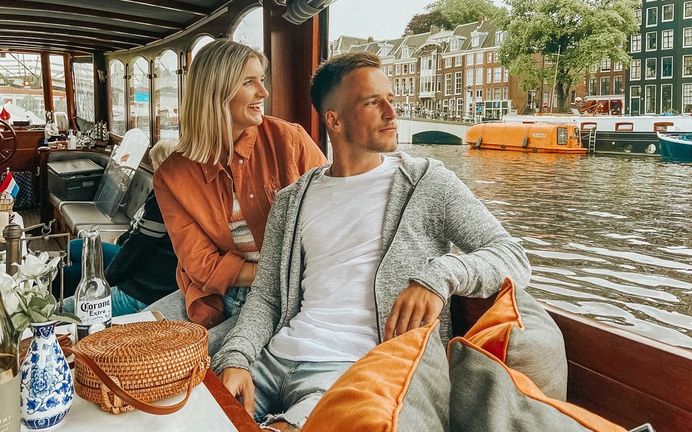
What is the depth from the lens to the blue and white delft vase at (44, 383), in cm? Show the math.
Edge pixels: (47, 321), (47, 431)
Physical span parallel to the image plane ≈ 19.0 cm
Span in the image = 431 - 321 = 110 px
Focal length ≈ 530 px
Distance from the camera = focal length × physical span / span in the image = 530 × 19.0 / 110 = 91.5 cm
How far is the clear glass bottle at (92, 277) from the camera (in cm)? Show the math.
Edge pixels: (92, 225), (92, 333)
Physical span parallel to the image plane ≈ 25.6 cm
Span in the image = 333 - 225 = 108 px
Distance from the camera = focal length × physical span / span in the image = 530 × 25.6 / 108 = 125.6 cm
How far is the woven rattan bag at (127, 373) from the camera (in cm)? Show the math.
Edge pixels: (62, 348), (207, 337)
Physical span parallel to the image plane ≈ 27.7 cm
Span in the image = √((207 - 62)² + (348 - 337)²) = 145 px
Distance from the camera = focal length × physical span / span in the image = 530 × 27.7 / 145 = 101.2 cm
